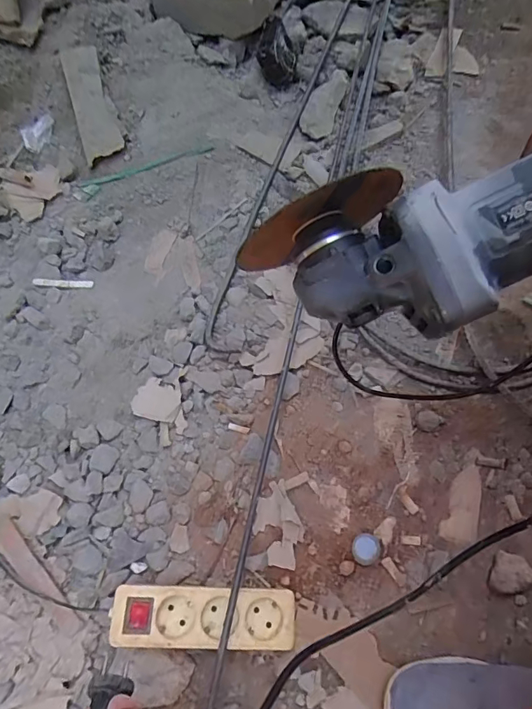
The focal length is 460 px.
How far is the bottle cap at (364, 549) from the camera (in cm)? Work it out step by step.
Edges: (366, 533), (366, 566)
True span ≈ 3.7 cm
Span in pixels = 566 - 533 = 33 px
Distance = focal length × true span / span in pixels = 460 × 3.7 / 33 = 51.6 cm
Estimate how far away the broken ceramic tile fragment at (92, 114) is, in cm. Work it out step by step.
Edges: (76, 47), (107, 157)
True span ≈ 19.2 cm
Span in pixels = √((107 - 76)² + (157 - 47)²) = 114 px
Distance = focal length × true span / span in pixels = 460 × 19.2 / 114 = 77.5 cm
